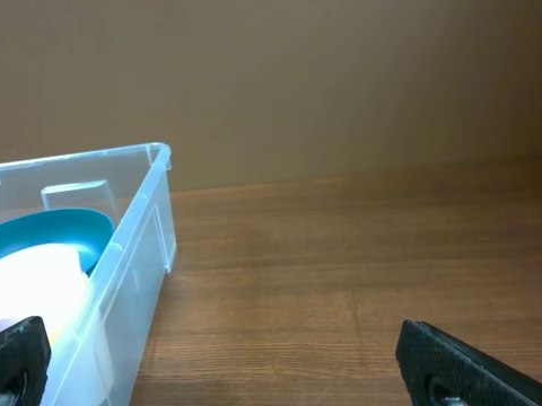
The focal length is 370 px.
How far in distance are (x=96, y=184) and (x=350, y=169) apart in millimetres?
401

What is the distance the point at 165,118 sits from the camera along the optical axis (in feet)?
1.886

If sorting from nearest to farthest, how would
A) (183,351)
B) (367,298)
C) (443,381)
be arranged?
1. (443,381)
2. (183,351)
3. (367,298)

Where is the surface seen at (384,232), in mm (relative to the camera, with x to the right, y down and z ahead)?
(138, 37, 468)

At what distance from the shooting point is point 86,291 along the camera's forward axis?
0.199 meters

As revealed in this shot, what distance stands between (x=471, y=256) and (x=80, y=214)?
17.69 inches

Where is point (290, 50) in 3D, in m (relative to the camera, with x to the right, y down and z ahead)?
(0.028, -0.223, 0.536)

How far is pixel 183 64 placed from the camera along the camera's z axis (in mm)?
537

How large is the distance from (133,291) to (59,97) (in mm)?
427

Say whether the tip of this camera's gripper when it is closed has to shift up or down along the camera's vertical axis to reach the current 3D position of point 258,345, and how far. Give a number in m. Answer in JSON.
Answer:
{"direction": "down", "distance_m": 0.092}

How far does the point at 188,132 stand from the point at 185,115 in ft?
0.092

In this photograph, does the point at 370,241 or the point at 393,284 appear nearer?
the point at 393,284

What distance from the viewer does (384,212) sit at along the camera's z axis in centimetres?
50.9

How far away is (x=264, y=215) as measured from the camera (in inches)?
20.92

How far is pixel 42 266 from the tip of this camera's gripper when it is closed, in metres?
0.218

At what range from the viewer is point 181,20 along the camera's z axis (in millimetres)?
508

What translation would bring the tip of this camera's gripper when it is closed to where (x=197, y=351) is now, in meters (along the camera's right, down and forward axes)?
(-0.056, 0.099, 0.229)

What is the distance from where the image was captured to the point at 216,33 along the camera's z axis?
51.9 cm

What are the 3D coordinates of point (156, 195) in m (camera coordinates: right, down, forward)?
(-0.114, -0.007, 0.355)

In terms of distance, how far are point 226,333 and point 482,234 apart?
0.317m

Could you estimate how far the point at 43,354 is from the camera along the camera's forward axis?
0.086m

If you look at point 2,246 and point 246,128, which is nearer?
point 2,246

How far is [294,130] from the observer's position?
59.5cm

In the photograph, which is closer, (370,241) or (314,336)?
(314,336)

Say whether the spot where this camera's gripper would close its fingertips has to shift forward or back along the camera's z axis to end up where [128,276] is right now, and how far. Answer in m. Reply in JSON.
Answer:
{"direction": "forward", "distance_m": 0.171}

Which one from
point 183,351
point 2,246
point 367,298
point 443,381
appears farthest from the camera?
point 2,246

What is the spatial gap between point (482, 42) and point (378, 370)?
19.18 inches
